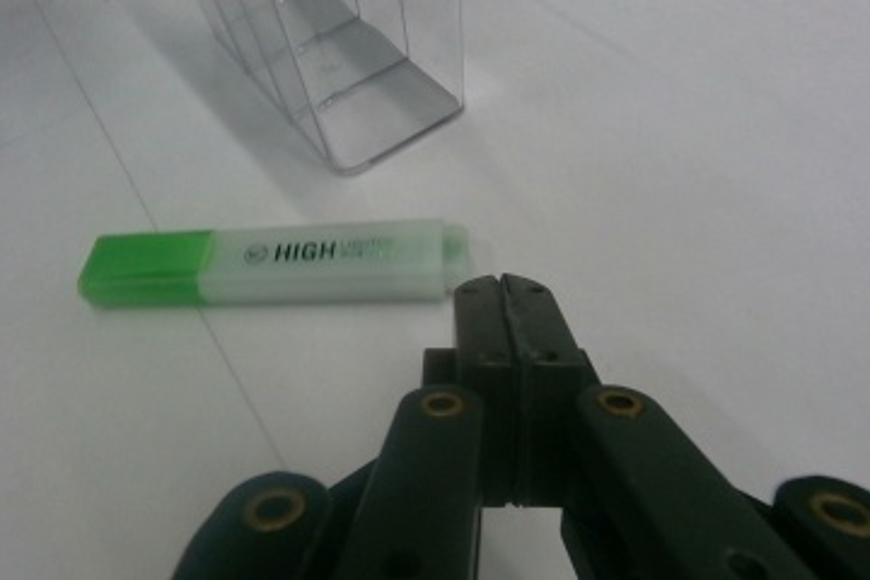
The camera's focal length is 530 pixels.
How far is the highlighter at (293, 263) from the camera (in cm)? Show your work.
True span ≈ 12.1 cm
Endpoints: (82, 271), (466, 258)
Apparent span = sqrt((466 - 82)^2 + (271 - 258)^2) = 384 px
Distance from the camera = focal length * true span / apparent span = 530 * 12.1 / 384 = 16.7 cm
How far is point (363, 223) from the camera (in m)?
0.166
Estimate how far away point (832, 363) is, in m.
0.144
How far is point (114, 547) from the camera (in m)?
0.132
